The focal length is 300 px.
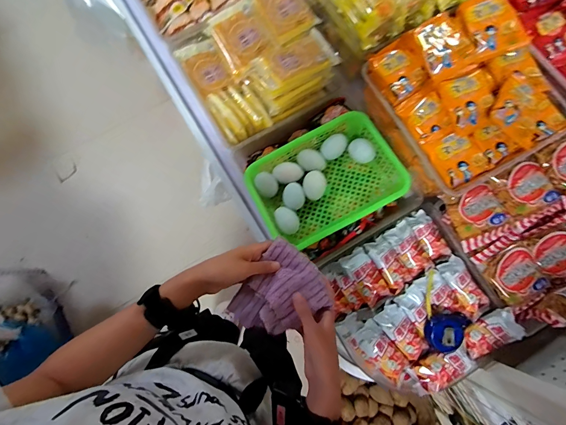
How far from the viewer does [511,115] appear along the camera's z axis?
1.687 feet

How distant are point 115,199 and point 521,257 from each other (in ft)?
5.028

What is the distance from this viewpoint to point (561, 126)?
55.2 centimetres

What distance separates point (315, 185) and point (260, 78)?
24.5 cm

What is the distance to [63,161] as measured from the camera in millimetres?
1495

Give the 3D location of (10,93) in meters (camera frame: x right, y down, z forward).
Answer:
(-1.409, -0.613, 1.562)

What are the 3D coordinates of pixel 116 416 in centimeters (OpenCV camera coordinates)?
(-13.4, 16.4, 24.3)

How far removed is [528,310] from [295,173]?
20.46 inches

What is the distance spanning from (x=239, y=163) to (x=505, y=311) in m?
0.593

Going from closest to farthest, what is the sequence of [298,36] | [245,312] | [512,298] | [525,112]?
1. [245,312]
2. [525,112]
3. [512,298]
4. [298,36]

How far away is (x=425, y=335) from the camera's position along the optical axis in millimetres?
559

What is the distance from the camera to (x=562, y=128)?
1.806 ft

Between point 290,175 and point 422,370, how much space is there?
1.477 ft

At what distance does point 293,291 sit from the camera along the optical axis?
413 mm

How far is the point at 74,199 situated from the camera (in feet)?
4.745

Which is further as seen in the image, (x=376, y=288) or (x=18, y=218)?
(x=18, y=218)

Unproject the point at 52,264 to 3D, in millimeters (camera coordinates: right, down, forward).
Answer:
(-1061, 241, 1390)

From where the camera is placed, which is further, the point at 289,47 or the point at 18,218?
the point at 18,218

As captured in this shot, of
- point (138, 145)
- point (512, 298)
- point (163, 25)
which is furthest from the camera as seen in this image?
point (138, 145)

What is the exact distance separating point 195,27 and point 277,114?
290mm

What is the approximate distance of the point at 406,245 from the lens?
609 mm

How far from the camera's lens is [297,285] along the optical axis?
1.357 ft
